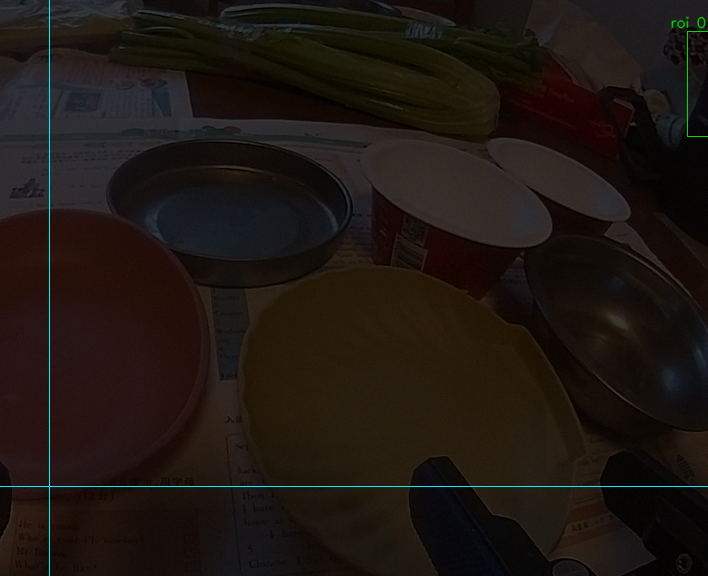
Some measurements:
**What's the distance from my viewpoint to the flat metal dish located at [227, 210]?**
Around 30.5 cm.

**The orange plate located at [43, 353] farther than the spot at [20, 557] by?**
Around 5.9 cm.

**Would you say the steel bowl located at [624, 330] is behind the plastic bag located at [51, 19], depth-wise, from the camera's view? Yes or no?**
No.

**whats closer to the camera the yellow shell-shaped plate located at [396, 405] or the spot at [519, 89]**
The yellow shell-shaped plate located at [396, 405].

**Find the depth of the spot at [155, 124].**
Around 37.9 cm.

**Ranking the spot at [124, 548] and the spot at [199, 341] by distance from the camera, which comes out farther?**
The spot at [199, 341].

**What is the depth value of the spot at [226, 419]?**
Around 19.7 cm.

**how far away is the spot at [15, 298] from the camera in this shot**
Around 20.4 cm.

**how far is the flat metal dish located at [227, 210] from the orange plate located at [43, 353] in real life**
Around 14.6 cm.

